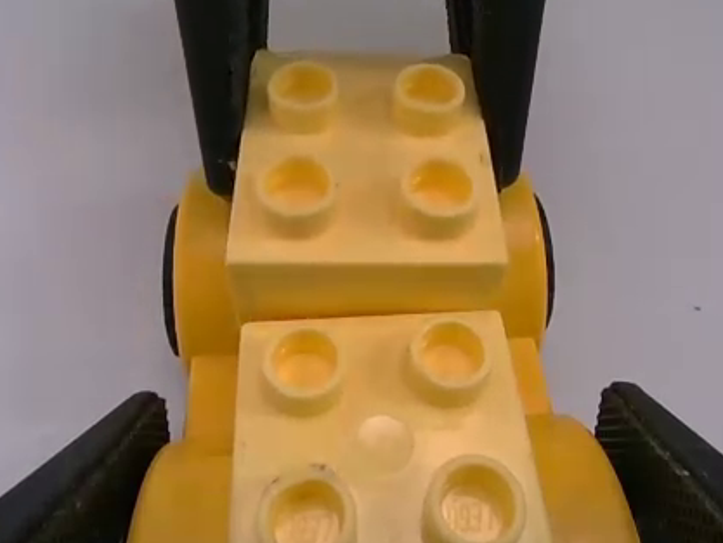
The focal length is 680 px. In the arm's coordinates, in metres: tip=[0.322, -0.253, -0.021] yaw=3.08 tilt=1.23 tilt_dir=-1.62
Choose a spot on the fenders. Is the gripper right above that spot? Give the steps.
Fenders: pixel (179, 533)
Going straight down, the gripper lands at: (384, 427)
Error right in the image ≈ -0.019 m
Error up in the image ≈ -0.020 m
Image right, in the arm's axes = (cos(yaw), sin(yaw)) = (cos(3.08), sin(3.08)) = (-0.998, 0.062)
Image up, in the arm's axes = (-sin(yaw), cos(yaw)) = (-0.062, -0.998)
Move = error right × image right + error up × image up = -0.019 × (-0.998, 0.062) + (-0.020) × (-0.062, -0.998) = (0.020, 0.019) m
Goal = tip + move = (0.322, -0.253) + (0.020, 0.019) = (0.342, -0.234) m
Length of the move = √(0.020² + 0.019²) = 0.028 m
Lined up (within 0.02 m)? 0.028 ≥ 0.02, so no
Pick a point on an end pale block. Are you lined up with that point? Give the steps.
End pale block: pixel (363, 139)
Going straight down, the gripper lands at: (384, 427)
Error right in the image ≈ -0.002 m
Error up in the image ≈ 0.029 m
Image right, in the arm's axes = (cos(yaw), sin(yaw)) = (cos(3.08), sin(3.08)) = (-0.998, 0.062)
Image up, in the arm's axes = (-sin(yaw), cos(yaw)) = (-0.062, -0.998)
Move = error right × image right + error up × image up = -0.002 × (-0.998, 0.062) + 0.029 × (-0.062, -0.998) = (0.000, -0.029) m
Goal = tip + move = (0.322, -0.253) + (0.000, -0.029) = (0.322, -0.282) m
Length of the move = √(0.000² + (-0.029)²) = 0.029 m
Lined up (within 0.02 m)? 0.029 ≥ 0.02, so no
